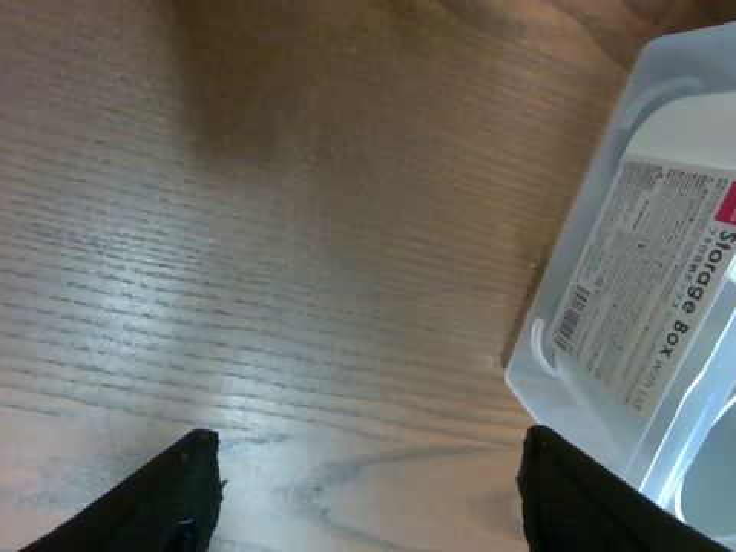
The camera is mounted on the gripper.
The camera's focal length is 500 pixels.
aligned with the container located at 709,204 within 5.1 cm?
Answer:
No.
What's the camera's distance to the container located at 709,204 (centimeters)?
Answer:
15.0
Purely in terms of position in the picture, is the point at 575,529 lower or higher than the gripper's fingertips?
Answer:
Lower.
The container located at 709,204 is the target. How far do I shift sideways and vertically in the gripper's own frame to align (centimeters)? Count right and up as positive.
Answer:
[10.5, 2.7]
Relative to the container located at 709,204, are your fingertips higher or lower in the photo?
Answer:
Lower.
